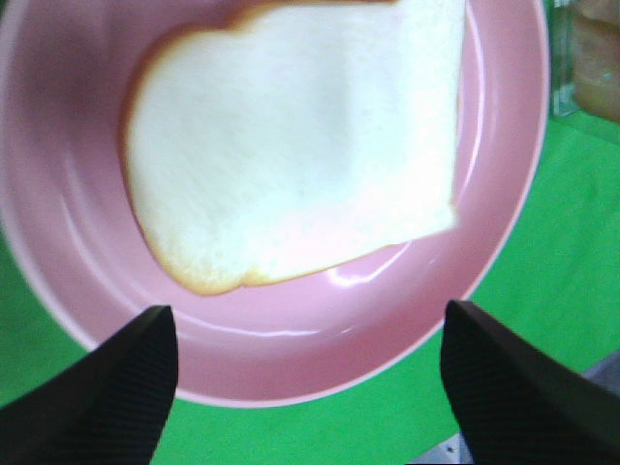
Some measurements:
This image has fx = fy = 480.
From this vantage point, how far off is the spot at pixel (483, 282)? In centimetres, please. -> 27.9cm
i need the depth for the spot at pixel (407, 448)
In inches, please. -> 12.0in
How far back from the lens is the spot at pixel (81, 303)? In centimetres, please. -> 15.1cm
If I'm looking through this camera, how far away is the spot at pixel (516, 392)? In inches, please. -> 3.3in
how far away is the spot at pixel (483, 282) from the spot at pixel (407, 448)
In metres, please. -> 0.118m
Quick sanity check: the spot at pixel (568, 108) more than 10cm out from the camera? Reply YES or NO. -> YES
